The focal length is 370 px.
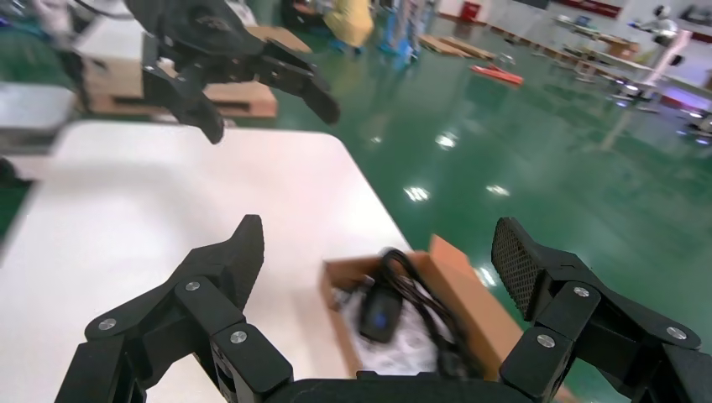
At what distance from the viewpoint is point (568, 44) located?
5169 millimetres

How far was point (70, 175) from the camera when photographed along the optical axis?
0.629 m

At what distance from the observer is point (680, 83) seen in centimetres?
427.3

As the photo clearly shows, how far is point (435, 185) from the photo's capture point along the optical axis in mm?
2313

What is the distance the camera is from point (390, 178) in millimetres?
2294

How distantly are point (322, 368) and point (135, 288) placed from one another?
0.882 ft

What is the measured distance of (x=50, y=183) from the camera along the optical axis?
0.608 meters

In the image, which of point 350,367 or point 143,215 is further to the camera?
point 143,215

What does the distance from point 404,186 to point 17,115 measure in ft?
6.117

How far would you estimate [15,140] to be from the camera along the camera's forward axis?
58.01 inches

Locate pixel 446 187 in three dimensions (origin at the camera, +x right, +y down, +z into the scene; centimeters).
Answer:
(55.3, -11.2, 231.0)

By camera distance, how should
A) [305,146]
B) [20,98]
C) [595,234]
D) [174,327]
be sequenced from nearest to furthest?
[174,327] → [305,146] → [20,98] → [595,234]

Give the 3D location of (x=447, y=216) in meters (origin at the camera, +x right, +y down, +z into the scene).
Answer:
(0.509, 0.061, 2.086)

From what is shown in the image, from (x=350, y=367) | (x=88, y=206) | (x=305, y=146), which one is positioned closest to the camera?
(x=350, y=367)

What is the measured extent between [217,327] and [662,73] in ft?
19.291

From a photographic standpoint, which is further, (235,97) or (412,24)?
(412,24)

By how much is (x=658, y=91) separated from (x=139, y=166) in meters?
5.627

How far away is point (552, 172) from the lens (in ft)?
8.808

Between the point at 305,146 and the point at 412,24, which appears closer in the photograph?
the point at 305,146

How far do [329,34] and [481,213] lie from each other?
11.159 ft

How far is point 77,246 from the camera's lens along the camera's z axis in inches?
20.32

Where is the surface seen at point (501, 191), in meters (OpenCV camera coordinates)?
(0.933, -0.094, 2.381)

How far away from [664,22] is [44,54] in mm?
6076
